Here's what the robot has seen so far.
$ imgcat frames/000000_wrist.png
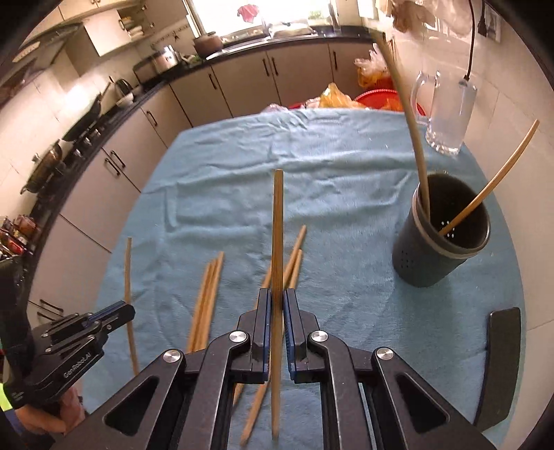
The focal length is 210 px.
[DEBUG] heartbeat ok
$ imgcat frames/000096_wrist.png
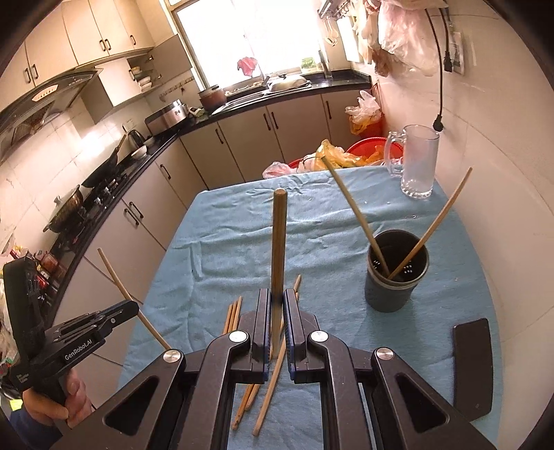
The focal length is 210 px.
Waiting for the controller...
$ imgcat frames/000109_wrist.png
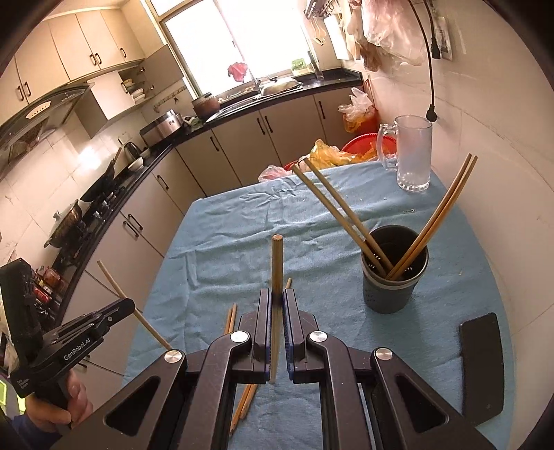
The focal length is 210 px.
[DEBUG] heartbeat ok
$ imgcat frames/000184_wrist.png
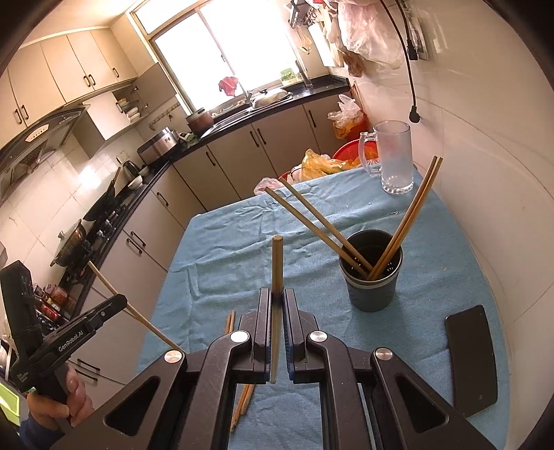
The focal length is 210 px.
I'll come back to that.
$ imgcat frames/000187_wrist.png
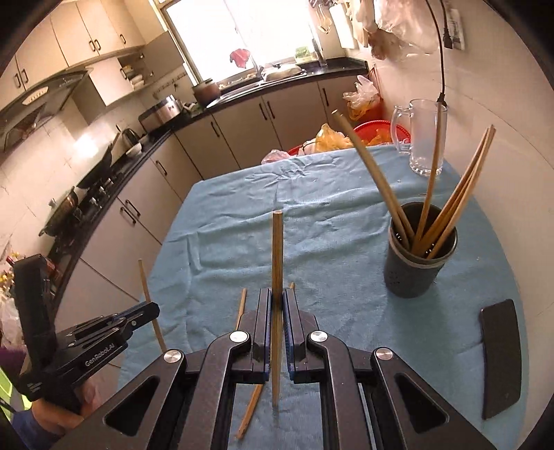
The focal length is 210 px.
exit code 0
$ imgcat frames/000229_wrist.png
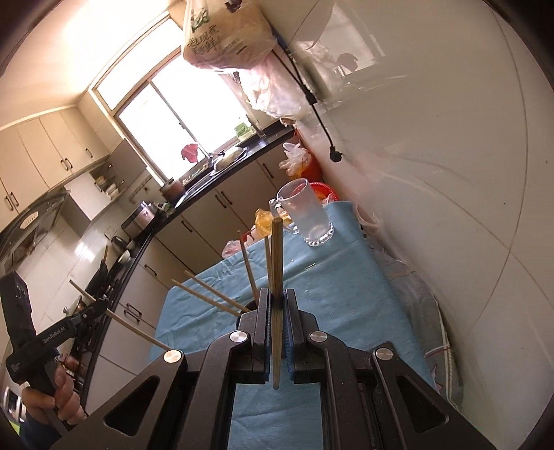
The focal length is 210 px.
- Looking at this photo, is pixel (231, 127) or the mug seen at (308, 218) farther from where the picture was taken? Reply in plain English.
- Ranking pixel (231, 127) and the mug seen at (308, 218) by depth, the farther comes out as pixel (231, 127).
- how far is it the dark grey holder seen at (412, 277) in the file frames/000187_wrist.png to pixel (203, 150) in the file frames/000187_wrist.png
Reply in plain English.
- The 3D distance between the dark grey holder seen at (412, 277) in the file frames/000187_wrist.png and pixel (203, 150) in the file frames/000187_wrist.png comes to 1610 mm.
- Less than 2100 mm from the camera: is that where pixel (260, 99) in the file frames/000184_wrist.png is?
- yes
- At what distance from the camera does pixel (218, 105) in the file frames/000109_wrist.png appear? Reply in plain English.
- The camera is separated from pixel (218, 105) in the file frames/000109_wrist.png by 1534 mm.
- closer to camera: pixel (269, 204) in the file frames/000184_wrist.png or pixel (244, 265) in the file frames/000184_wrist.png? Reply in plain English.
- Comparing pixel (269, 204) in the file frames/000184_wrist.png and pixel (244, 265) in the file frames/000184_wrist.png, the smaller distance from the camera belongs to pixel (244, 265) in the file frames/000184_wrist.png.
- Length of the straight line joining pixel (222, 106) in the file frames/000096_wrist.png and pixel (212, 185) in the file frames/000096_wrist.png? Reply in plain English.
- Pixel (222, 106) in the file frames/000096_wrist.png and pixel (212, 185) in the file frames/000096_wrist.png are 696 mm apart.
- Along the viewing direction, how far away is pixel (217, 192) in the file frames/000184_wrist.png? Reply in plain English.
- Pixel (217, 192) in the file frames/000184_wrist.png has a depth from the camera of 1687 mm.
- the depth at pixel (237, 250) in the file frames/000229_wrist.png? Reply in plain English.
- In camera coordinates, pixel (237, 250) in the file frames/000229_wrist.png has a depth of 1056 mm.
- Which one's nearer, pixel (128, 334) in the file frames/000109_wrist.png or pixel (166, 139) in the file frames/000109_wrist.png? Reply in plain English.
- Between pixel (128, 334) in the file frames/000109_wrist.png and pixel (166, 139) in the file frames/000109_wrist.png, the one more in the foreground is pixel (128, 334) in the file frames/000109_wrist.png.
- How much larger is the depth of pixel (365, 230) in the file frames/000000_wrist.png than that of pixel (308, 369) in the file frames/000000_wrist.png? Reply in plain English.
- The distance from the camera to pixel (365, 230) in the file frames/000000_wrist.png minus the distance to pixel (308, 369) in the file frames/000000_wrist.png comes out to 178 mm.
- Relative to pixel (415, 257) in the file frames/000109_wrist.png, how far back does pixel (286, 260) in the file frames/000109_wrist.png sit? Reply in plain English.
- From the viewpoint, pixel (286, 260) in the file frames/000109_wrist.png is farther than pixel (415, 257) in the file frames/000109_wrist.png by approximately 175 mm.
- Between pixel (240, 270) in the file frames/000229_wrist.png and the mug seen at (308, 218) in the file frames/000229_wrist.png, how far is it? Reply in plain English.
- The real-world distance between the mug seen at (308, 218) in the file frames/000229_wrist.png and pixel (240, 270) in the file frames/000229_wrist.png is approximately 264 mm.
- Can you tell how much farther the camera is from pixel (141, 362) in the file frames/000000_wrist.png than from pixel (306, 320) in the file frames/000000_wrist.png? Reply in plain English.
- The difference in camera distance, pixel (141, 362) in the file frames/000000_wrist.png minus pixel (306, 320) in the file frames/000000_wrist.png, is 121 mm.
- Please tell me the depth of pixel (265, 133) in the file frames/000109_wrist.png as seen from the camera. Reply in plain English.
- From the look of it, pixel (265, 133) in the file frames/000109_wrist.png is 1317 mm from the camera.
